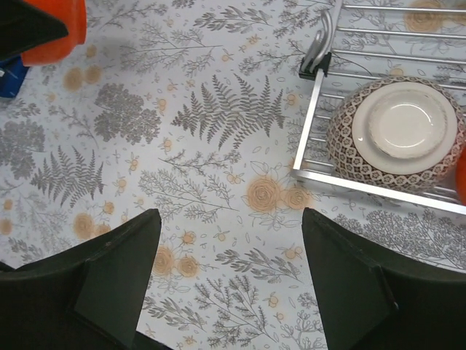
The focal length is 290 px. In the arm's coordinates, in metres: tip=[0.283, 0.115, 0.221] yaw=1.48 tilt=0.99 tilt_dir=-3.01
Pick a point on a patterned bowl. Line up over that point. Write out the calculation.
Patterned bowl: pixel (397, 131)
Going straight down, the gripper lands at: (287, 207)
Gap right in the image ~ 0.099 m
Gap up in the image ~ 0.060 m
Image right, in the arm's axes = (cos(yaw), sin(yaw)) = (cos(1.48), sin(1.48)) = (0.091, 0.996)
Image up, in the arm's axes = (-sin(yaw), cos(yaw)) = (-0.996, 0.091)
Move = gap right * image right + gap up * image up = 0.099 * (0.091, 0.996) + 0.060 * (-0.996, 0.091) = (-0.051, 0.104) m
Goal = tip + move = (0.283, 0.115) + (-0.051, 0.104) = (0.232, 0.219) m
Distance to move = sqrt((-0.051)**2 + 0.104**2) = 0.116 m
Lined up before the move (within 0.02 m)? 0.116 >= 0.02, so no
